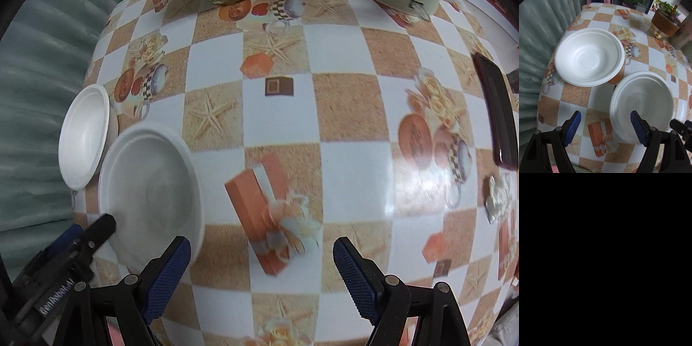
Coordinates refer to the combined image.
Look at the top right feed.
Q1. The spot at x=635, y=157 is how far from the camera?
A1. 5.3 in

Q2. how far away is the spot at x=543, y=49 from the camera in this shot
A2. 14.9 in

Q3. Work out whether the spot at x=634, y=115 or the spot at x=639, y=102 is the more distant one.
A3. the spot at x=639, y=102

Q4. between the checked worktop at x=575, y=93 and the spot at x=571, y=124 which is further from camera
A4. the checked worktop at x=575, y=93

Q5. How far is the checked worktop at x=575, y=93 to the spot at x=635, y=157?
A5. 8.1 in

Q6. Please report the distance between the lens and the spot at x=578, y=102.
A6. 5.9 in

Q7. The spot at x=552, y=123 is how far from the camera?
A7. 5.3 in

